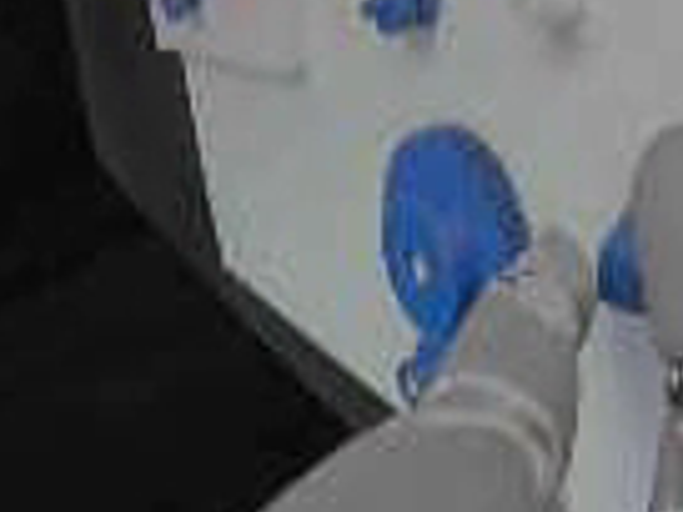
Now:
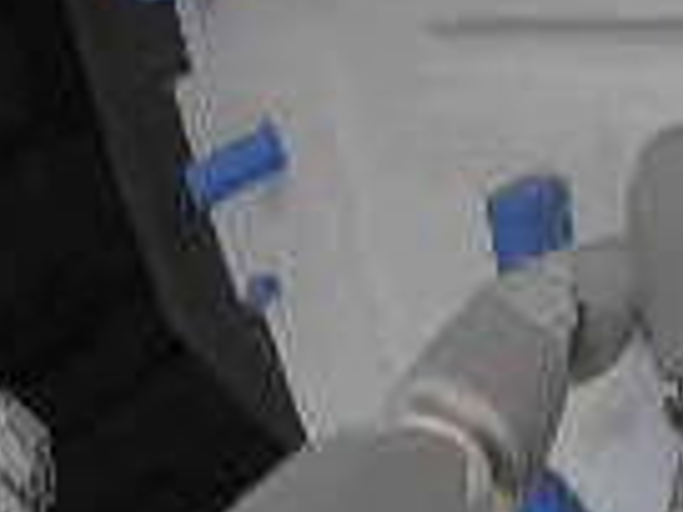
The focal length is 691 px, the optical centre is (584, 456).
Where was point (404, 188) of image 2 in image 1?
out of view
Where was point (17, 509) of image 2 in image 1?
out of view
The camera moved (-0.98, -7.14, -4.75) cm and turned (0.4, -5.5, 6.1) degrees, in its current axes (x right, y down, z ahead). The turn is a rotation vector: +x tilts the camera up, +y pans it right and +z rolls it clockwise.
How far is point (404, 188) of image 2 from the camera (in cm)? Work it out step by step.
Same point in image 1: out of view, so can't triangulate
Estimated depth ≈ 21.7 cm
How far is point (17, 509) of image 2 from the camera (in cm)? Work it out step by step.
Same point in image 1: out of view, so can't triangulate
Estimated depth ≈ 24.0 cm
